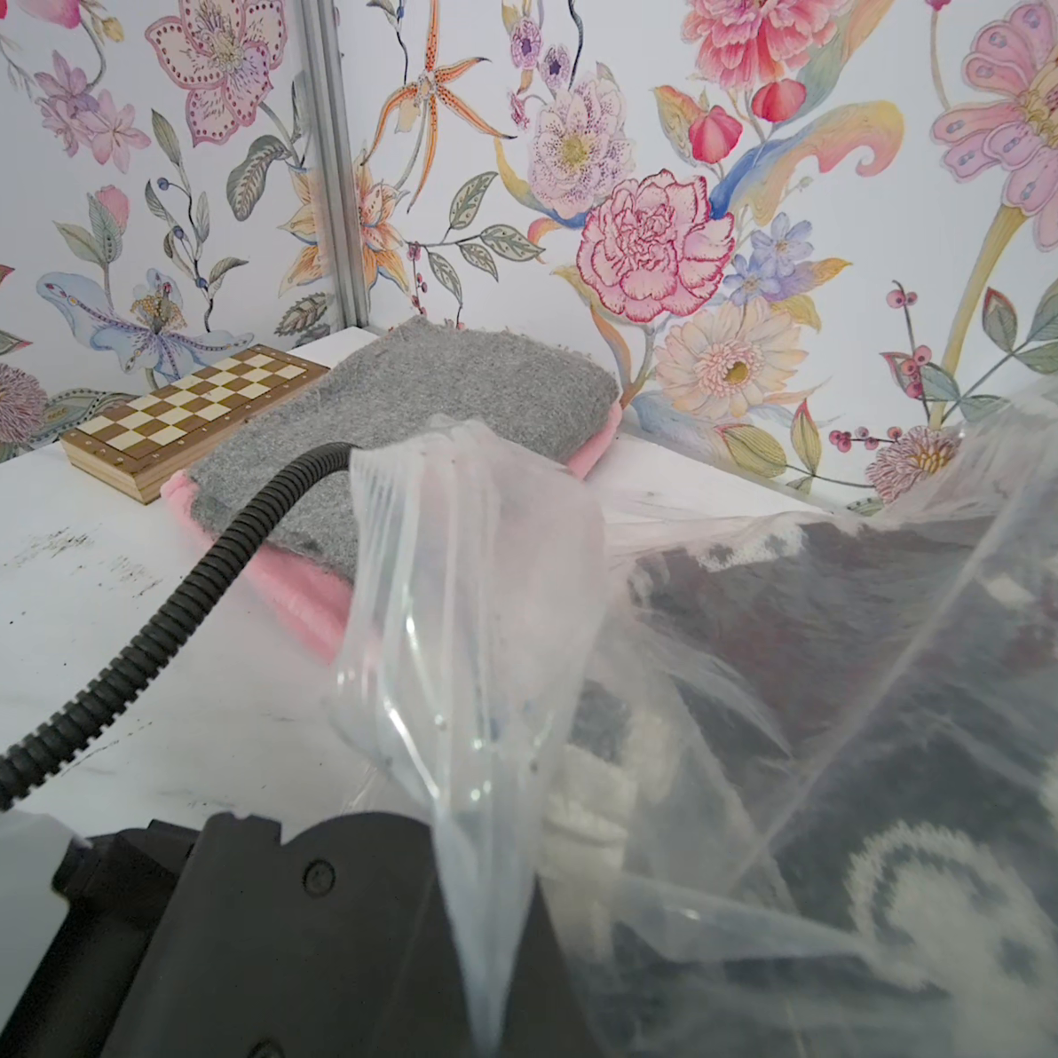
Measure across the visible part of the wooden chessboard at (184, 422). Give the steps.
Actual size ~ 23.9 cm
Endpoints: (94, 475), (297, 357)
Size in pixels = sqrt((297 - 94)**2 + (475 - 357)**2) = 235 px
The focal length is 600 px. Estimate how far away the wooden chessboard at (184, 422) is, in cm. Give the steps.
Depth = focal length * actual size / size in pixels = 600 * 23.9 / 235 = 61.0 cm
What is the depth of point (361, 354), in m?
0.531
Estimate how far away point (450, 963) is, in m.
0.065
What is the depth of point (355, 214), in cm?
81.1
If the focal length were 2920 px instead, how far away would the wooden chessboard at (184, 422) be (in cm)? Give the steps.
Depth = focal length * actual size / size in pixels = 2920 * 23.9 / 235 = 297.0 cm
